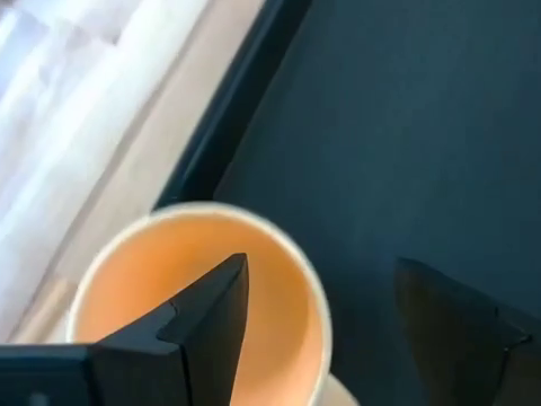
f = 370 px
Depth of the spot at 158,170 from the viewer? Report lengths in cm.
23.9 cm, roughly.
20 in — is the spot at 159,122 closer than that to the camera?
Yes.
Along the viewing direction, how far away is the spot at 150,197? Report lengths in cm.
It's 23.5 cm away.
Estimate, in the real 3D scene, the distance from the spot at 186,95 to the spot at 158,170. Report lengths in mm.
Estimated: 55 mm.
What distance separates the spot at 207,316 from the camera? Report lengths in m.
It's roughly 0.069 m from the lens.
